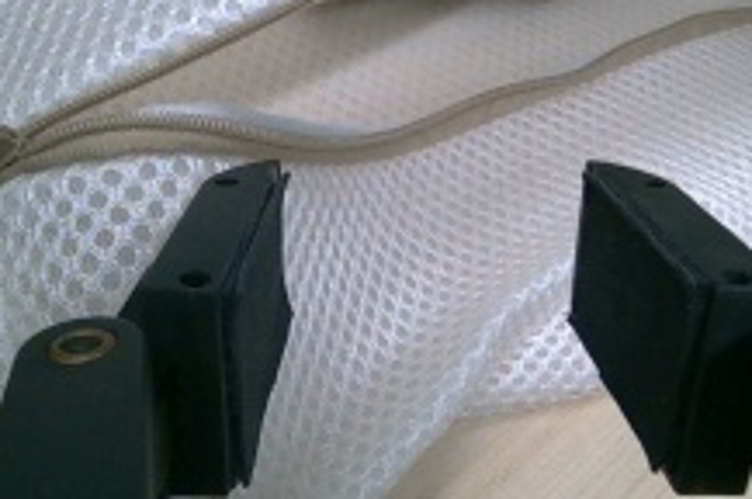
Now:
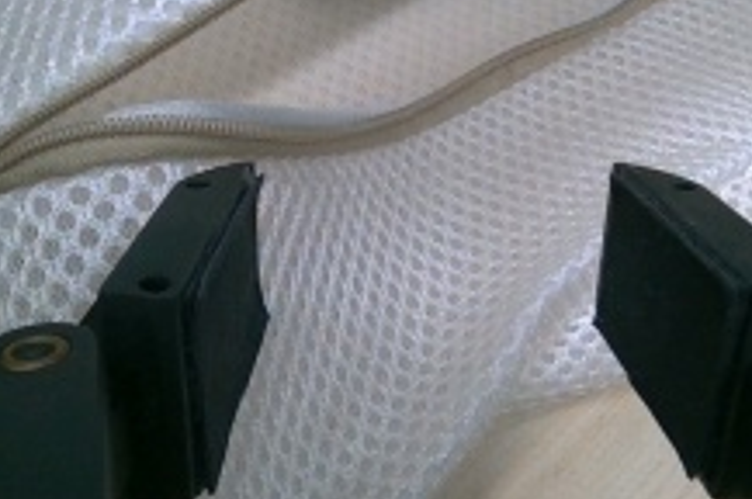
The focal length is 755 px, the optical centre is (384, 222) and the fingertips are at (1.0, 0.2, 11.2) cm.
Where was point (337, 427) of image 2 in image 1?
[318, 409]
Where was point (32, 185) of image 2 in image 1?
[68, 166]
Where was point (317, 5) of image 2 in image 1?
[317, 34]
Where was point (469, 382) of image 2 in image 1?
[437, 379]
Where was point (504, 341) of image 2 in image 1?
[470, 346]
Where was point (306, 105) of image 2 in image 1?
[313, 118]
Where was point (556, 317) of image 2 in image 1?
[514, 332]
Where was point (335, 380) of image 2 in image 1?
[318, 367]
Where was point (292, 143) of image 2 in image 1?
[299, 150]
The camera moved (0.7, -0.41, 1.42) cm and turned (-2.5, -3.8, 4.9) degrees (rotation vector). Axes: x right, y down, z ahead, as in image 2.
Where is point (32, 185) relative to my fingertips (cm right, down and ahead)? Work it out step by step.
Match in image 1: (68, 166)
Lens distortion: small
Corrected for the turn = (68, 166) rotated by (2.5, 3.8, -4.9) degrees = (119, 159)
Parallax in x = 119 - 32 = 87 px
Pixels from centre = 119 - 384 = -265 px
Depth = (focal length * move right - pixels from centre * move ahead) / parallax = (755 * 0.7 - (-265) * 1.42) / 87 = (528.5 - (-376.3)) / 87 = 904.8 / 87 = 10.4 cm
Right of the camera = (x - centre x) * depth / focal length = (32 - 384) * 10.4 / 755 = -4.8 cm
Down from the camera = (y - centre y) * depth / focal length = (185 - 222) * 10.4 / 755 = -0.5 cm
From the fingertips = (right, down, depth) - fingertips = (-4.8, -0.5, 10.4) - (1.0, 0.2, 11.2) = (-5.8, -0.7, -0.8) cm
Between the fingers? no
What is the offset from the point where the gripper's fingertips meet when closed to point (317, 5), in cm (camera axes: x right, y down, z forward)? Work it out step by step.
Match in image 1: (317, 34)
Lens distortion: small
Corrected for the turn = (317, 34) rotated by (2.5, 3.8, -4.9) degrees = (349, 4)
Parallax in x = 349 - 317 = 32 px
Pixels from centre = 349 - 384 = -35 px
Depth = (focal length * move right - pixels from centre * move ahead) / parallax = (755 * 0.7 - (-35) * 1.42) / 32 = (528.5 - (-49.7)) / 32 = 578.2 / 32 = 18.1 cm
Right of the camera = (x - centre x) * depth / focal length = (317 - 384) * 18.1 / 755 = -1.6 cm
Down from the camera = (y - centre y) * depth / focal length = (5 - 222) * 18.1 / 755 = -5.2 cm
From the fingertips = (right, down, depth) - fingertips = (-1.6, -5.2, 18.1) - (1.0, 0.2, 11.2) = (-2.6, -5.4, 6.9) cm
Between the fingers? no
